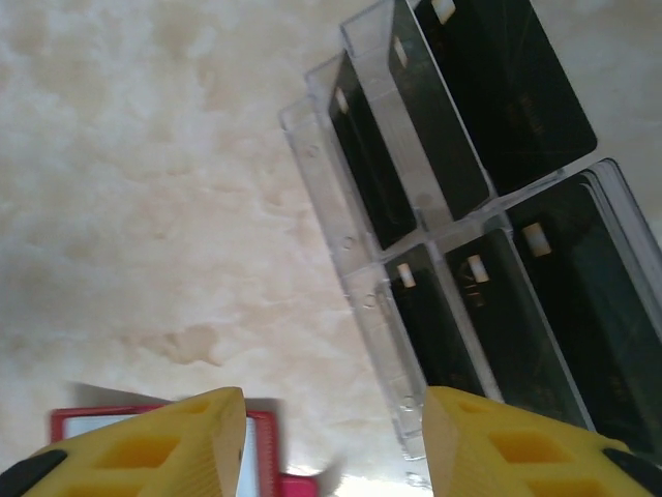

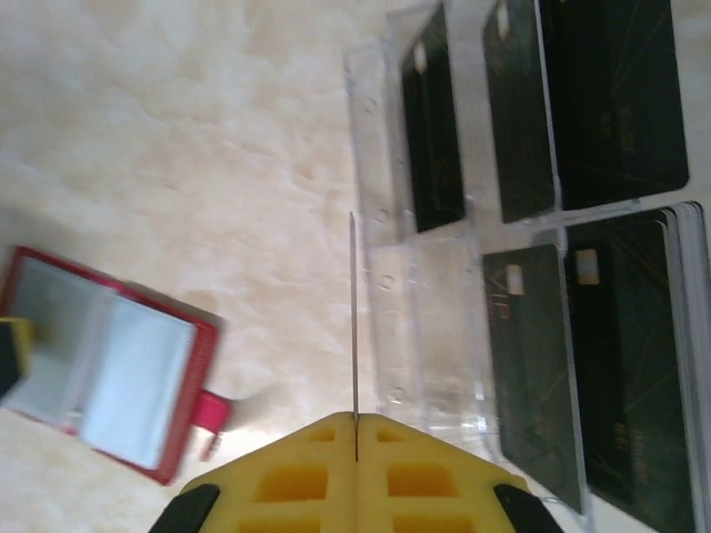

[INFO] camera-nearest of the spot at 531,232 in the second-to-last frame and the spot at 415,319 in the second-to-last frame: The spot at 531,232 in the second-to-last frame.
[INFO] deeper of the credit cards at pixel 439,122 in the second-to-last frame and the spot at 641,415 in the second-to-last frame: The credit cards at pixel 439,122 in the second-to-last frame.
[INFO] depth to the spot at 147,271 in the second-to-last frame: 27.8 centimetres.
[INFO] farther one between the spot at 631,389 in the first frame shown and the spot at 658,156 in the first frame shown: The spot at 658,156 in the first frame shown.
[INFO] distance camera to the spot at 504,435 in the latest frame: 17.4 centimetres.
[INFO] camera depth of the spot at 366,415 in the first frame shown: 23.8 centimetres.
